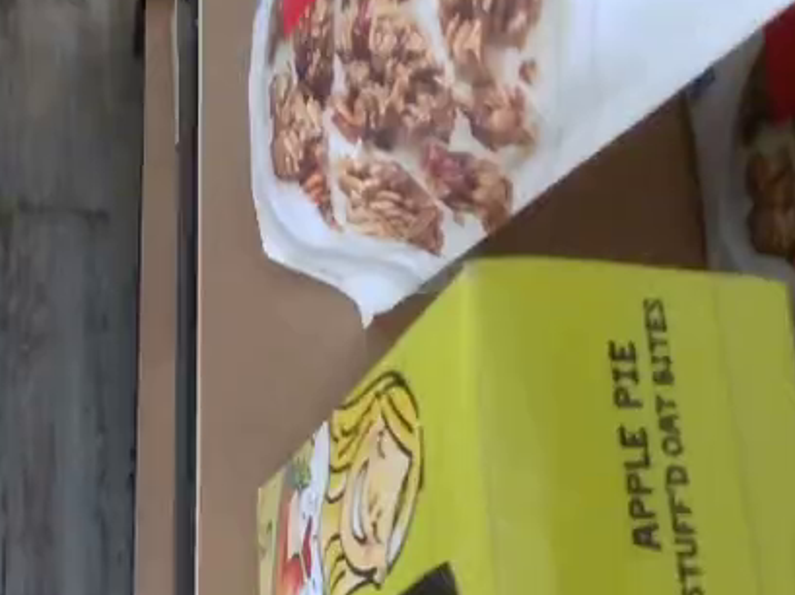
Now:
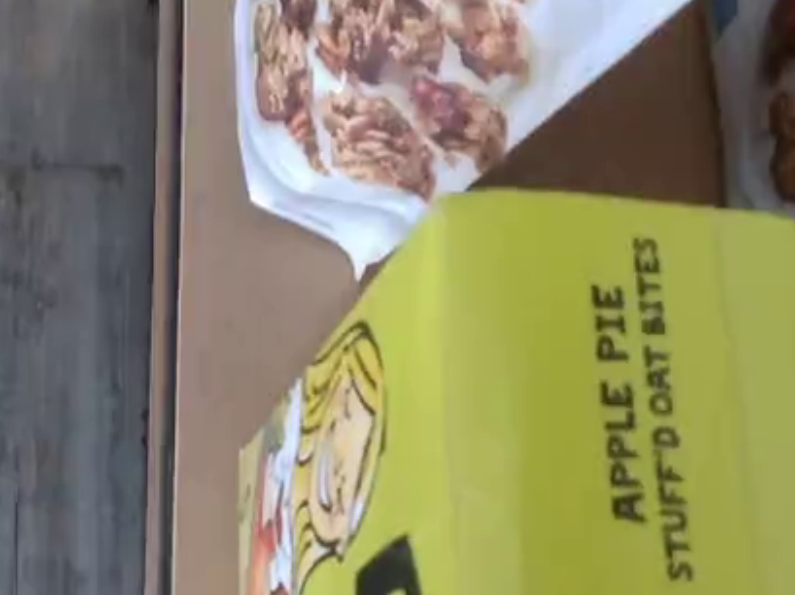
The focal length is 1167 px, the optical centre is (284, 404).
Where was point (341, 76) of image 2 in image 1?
[356, 143]
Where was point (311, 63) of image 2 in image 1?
[328, 129]
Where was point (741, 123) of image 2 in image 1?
[719, 181]
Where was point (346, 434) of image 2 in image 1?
[381, 473]
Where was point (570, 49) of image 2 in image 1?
[574, 125]
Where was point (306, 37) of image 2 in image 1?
[322, 106]
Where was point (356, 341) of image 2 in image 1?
[388, 388]
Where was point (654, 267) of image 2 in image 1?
[661, 325]
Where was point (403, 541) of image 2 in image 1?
[444, 568]
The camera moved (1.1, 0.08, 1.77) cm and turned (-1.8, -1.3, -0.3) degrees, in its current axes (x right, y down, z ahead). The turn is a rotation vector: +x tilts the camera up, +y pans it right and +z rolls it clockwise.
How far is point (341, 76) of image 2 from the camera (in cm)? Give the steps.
Same point in image 1: (356, 143)
Lens distortion: small
Corrected for the turn = (356, 143) rotated by (1.8, 1.3, 0.3) degrees = (385, 104)
Parallax in x = 385 − 341 = 44 px
Pixels from centre = 385 − 284 = 101 px
Depth = (focal length × move right − pixels from centre × move ahead) ÷ parallax = (1167 × 1.1 − 101 × 1.77) ÷ 44 = (1283.7 − 178.77) ÷ 44 = 1104.93 ÷ 44 = 25.1 cm
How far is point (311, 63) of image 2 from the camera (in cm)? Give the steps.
Same point in image 1: (328, 129)
Lens distortion: small
Corrected for the turn = (328, 129) rotated by (1.8, 1.3, 0.3) degrees = (357, 90)
Parallax in x = 357 − 311 = 46 px
Pixels from centre = 357 − 284 = 73 px
Depth = (focal length × move right − pixels from centre × move ahead) ÷ parallax = (1167 × 1.1 − 73 × 1.77) ÷ 46 = (1283.7 − 129.21) ÷ 46 = 1154.49 ÷ 46 = 25.1 cm
